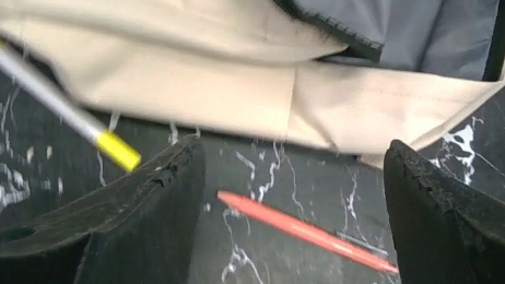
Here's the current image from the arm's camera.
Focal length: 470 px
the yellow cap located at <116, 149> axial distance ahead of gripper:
90 mm
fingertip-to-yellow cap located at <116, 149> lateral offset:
left by 120 mm
